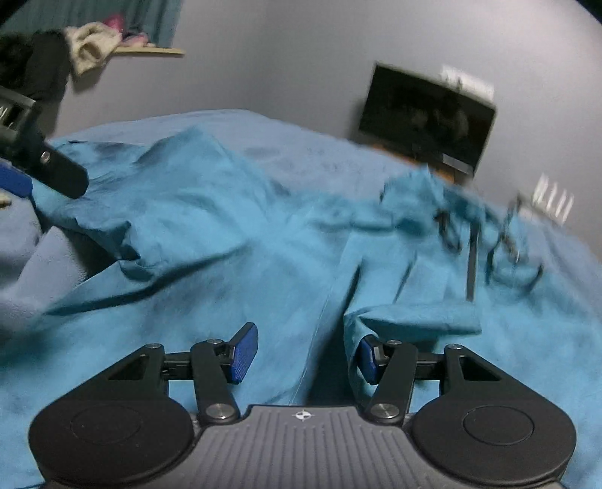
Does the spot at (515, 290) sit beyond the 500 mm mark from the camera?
no
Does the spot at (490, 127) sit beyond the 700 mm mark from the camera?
yes
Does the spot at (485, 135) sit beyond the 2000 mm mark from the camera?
no
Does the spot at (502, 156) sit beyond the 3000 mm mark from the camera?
no
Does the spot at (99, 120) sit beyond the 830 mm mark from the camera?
yes
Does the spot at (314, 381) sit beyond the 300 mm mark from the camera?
no
